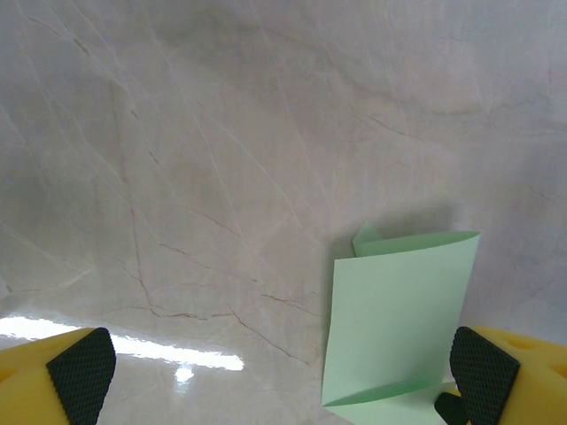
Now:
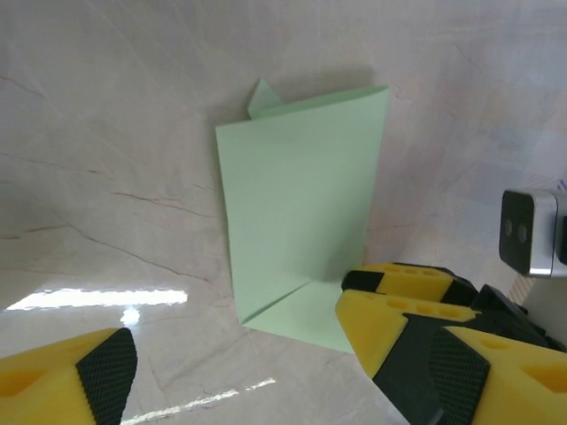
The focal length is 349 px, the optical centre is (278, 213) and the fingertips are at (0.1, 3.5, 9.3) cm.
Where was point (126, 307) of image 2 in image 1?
[252, 376]
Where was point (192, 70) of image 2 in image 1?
[323, 216]
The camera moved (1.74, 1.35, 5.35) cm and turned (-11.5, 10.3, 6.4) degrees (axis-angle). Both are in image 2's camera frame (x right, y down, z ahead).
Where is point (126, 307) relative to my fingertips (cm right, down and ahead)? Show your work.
Match in image 1: (252, 376)
Lens distortion: small
Corrected for the turn = (252, 376) rotated by (11.5, -10.3, -6.4) degrees = (205, 305)
Shift in x = 205 - 126 = 79 px
Pixels from centre = 205 - 278 = -73 px
Depth = (focal length × move right - pixels from centre × move ahead) / shift = (349 × 1.74 - (-73) × 5.35) / 79 = (607.26 - (-390.55)) / 79 = 997.81 / 79 = 12.6 cm
Right of the camera = (x - centre x) × depth / focal length = (126 - 278) × 12.6 / 349 = -5.5 cm
Down from the camera = (y - centre y) × depth / focal length = (307 - 213) × 12.6 / 349 = 3.4 cm
From the fingertips = (right, down, depth) - fingertips = (-5.5, 3.4, 12.6) - (0.1, 3.5, 9.3) = (-5.6, -0.1, 3.3) cm
Between the fingers? no
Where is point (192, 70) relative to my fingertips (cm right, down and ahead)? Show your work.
Match in image 1: (323, 216)
Lens distortion: small
Corrected for the turn = (323, 216) rotated by (11.5, -10.3, -6.4) degrees = (256, 144)
Shift in y = 144 - 70 = 74 px
Pixels from centre = 144 - 213 = -69 px
Depth = (focal length × move down - pixels from centre × move ahead) / shift = (349 × 1.35 - (-69) × 5.35) / 74 = (471.15 - (-369.15)) / 74 = 840.3 / 74 = 11.4 cm
Right of the camera = (x - centre x) × depth / focal length = (192 - 278) × 11.4 / 349 = -2.8 cm
Down from the camera = (y - centre y) × depth / focal length = (70 - 213) × 11.4 / 349 = -4.7 cm
From the fingertips = (right, down, depth) - fingertips = (-2.8, -4.7, 11.4) - (0.1, 3.5, 9.3) = (-2.9, -8.2, 2.1) cm
Between the fingers? no
